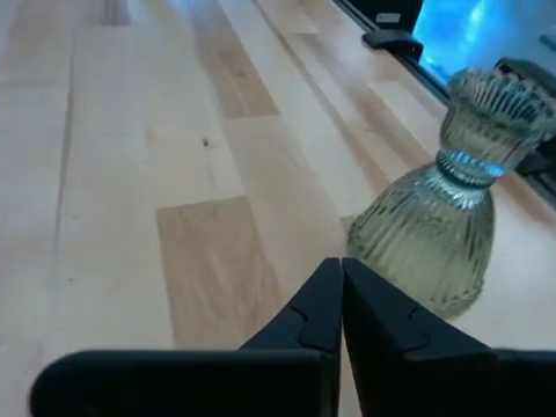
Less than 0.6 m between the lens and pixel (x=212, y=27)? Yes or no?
yes

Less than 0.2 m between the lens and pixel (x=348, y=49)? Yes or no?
no

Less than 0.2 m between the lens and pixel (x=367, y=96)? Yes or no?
no

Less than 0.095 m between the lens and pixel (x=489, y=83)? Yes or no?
no

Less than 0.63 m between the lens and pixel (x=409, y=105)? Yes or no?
yes

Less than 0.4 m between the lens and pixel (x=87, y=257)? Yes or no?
yes

